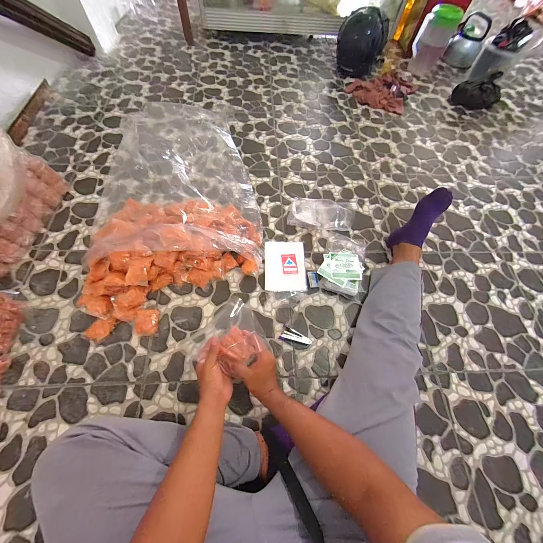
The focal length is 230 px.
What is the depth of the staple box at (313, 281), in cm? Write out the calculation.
Edges: (312, 271), (314, 288)
Physical span ≈ 5.7 cm
Apparent span = √((314 - 312)² + (288 - 271)²) = 17 px
Distance = focal length · physical span / apparent span = 230 · 5.7 / 17 = 77.1 cm
